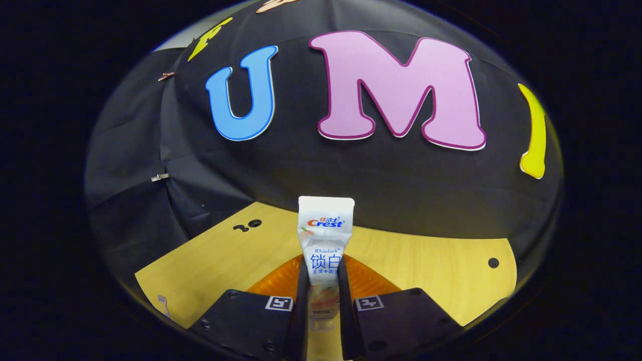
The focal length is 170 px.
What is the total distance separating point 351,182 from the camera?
1.341ft

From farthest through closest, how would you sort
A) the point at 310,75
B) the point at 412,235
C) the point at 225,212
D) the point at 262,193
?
the point at 225,212
the point at 262,193
the point at 412,235
the point at 310,75

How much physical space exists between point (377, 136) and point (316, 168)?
0.598ft

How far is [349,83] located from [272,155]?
0.301 m

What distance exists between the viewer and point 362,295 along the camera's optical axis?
0.074 metres

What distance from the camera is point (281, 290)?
0.079 metres

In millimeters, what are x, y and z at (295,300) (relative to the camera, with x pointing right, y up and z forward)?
(-15, -74, 70)

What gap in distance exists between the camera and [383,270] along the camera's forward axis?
335 mm

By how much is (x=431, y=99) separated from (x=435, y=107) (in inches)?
0.74

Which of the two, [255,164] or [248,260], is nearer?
[248,260]

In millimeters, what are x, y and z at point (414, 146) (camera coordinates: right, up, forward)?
(190, 91, 286)

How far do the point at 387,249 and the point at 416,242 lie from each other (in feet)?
0.342

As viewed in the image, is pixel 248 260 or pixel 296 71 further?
pixel 248 260

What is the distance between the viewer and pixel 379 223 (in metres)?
0.471

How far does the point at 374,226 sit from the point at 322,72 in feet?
1.654

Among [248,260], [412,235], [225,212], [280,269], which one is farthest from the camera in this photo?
[225,212]

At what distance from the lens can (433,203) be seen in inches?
13.70

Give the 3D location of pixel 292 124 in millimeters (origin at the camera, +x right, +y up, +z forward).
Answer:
(-68, 164, 355)

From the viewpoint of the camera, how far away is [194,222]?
671 mm

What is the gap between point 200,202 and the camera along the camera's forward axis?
0.653 meters

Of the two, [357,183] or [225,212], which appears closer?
[357,183]

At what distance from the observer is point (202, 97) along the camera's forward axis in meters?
0.368

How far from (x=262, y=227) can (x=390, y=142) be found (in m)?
0.497
